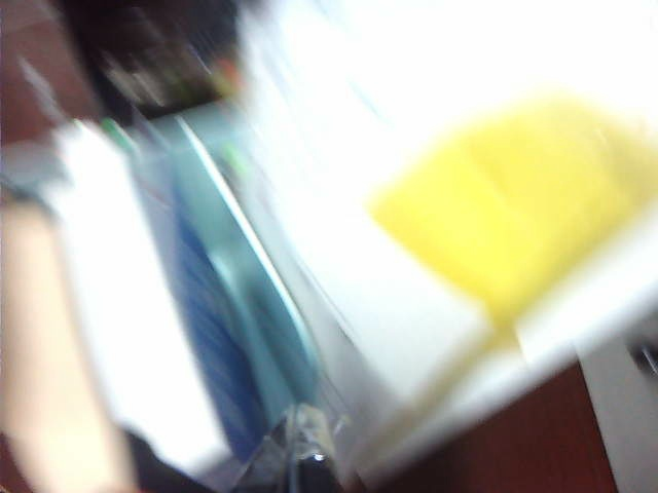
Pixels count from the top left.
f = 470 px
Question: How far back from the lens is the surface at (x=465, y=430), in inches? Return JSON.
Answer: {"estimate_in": 14.9}

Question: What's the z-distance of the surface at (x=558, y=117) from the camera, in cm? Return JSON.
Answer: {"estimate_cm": 13.4}

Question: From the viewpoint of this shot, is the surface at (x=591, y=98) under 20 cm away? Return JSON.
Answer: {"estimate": true}

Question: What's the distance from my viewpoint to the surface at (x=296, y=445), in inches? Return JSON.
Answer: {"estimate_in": 3.3}

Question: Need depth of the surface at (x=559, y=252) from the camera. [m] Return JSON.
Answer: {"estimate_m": 0.138}

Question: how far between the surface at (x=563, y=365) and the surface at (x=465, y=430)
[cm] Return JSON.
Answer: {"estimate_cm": 11.4}

